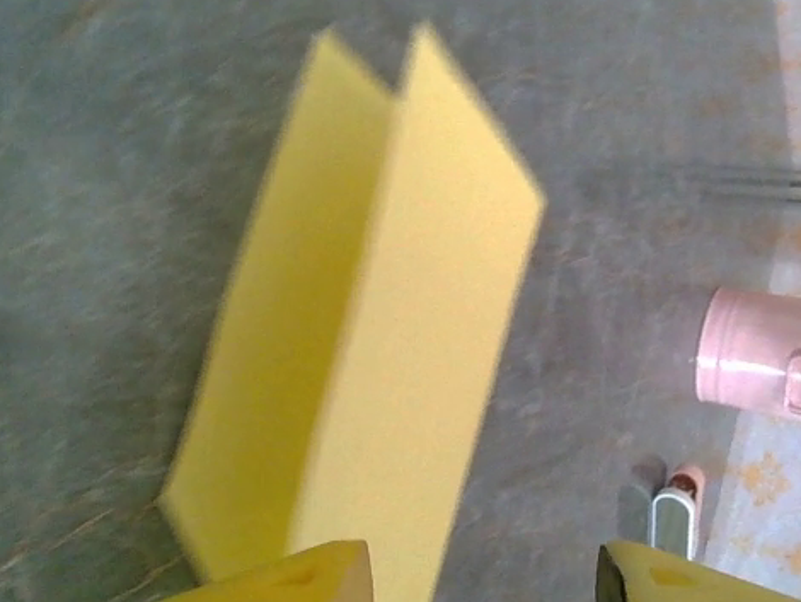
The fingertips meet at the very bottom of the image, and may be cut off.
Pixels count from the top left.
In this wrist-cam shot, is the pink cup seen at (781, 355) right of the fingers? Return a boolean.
true
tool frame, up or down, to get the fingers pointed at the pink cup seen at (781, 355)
down
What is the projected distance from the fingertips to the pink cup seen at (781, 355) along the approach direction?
0.344 m
